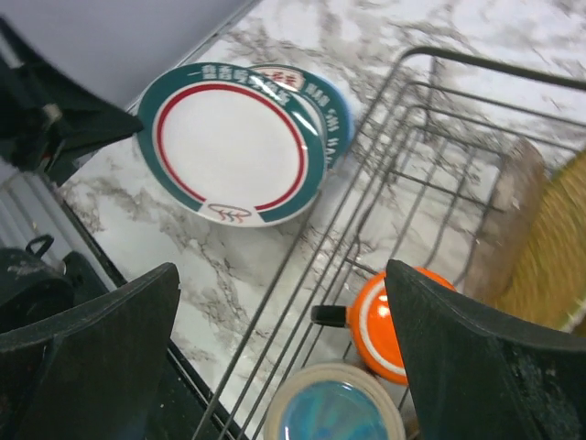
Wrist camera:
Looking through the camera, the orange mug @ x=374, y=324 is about 25.1 centimeters away.
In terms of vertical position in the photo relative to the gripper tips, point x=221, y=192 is further up.
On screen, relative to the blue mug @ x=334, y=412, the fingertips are higher.
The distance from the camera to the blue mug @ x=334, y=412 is 21.2 centimeters.
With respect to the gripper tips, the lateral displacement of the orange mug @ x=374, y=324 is 6.2 centimeters to the right.
